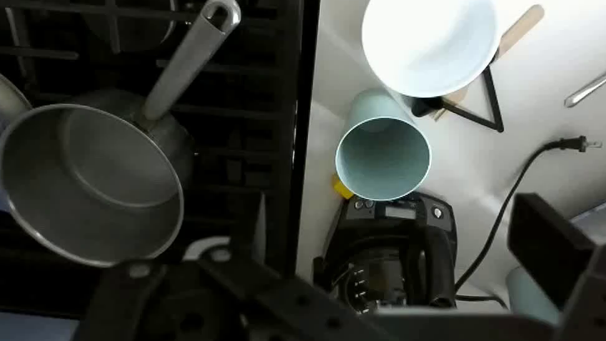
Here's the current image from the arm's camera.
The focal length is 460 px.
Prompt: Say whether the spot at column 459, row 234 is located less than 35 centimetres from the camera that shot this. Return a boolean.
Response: False

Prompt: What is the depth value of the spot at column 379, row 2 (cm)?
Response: 46.0

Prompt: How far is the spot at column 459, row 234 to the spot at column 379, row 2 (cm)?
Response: 33.2

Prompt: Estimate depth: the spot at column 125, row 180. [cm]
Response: 57.0

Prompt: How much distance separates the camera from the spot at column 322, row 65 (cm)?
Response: 51.7

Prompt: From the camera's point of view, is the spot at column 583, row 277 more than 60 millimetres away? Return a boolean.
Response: True

